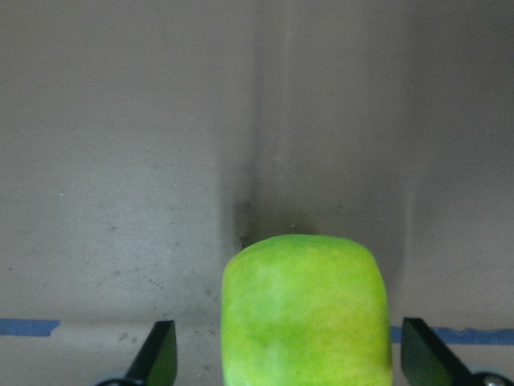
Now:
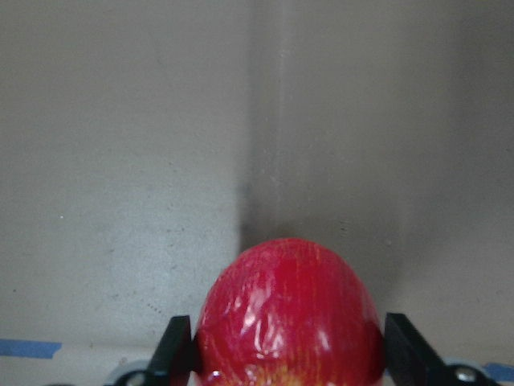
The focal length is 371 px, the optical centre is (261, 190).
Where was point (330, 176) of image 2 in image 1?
[329, 156]
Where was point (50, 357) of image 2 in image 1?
[48, 335]
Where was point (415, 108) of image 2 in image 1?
[410, 93]
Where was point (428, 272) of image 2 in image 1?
[416, 246]
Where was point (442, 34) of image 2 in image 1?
[436, 24]
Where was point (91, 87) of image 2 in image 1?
[94, 63]
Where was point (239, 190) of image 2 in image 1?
[243, 169]
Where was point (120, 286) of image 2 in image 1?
[121, 263]
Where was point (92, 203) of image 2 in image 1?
[94, 180]
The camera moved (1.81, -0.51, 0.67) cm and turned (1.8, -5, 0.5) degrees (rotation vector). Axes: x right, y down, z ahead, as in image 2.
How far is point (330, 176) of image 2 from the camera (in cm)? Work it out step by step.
Same point in image 1: (329, 156)
Lens distortion: small
Without the rotation = (329, 156) rotated by (-1.8, 5, -0.5) degrees = (363, 166)
Parallax in x = 363 − 330 = 33 px
Pixels from centre = 363 − 261 = 102 px
Depth = (focal length × move right − pixels from centre × move ahead) / parallax = (371 × 1.81 − 102 × 0.67) / 33 = (671.51 − 68.34) / 33 = 603.17 / 33 = 18.3 cm
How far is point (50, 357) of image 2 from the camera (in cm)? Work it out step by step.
Same point in image 1: (48, 335)
Lens distortion: small
Without the rotation = (48, 335) rotated by (-1.8, 5, -0.5) degrees = (88, 343)
Parallax in x = 88 − 50 = 38 px
Pixels from centre = 88 − 261 = -173 px
Depth = (focal length × move right − pixels from centre × move ahead) / parallax = (371 × 1.81 − (-173) × 0.67) / 38 = (671.51 − (-115.91)) / 38 = 787.42 / 38 = 20.7 cm
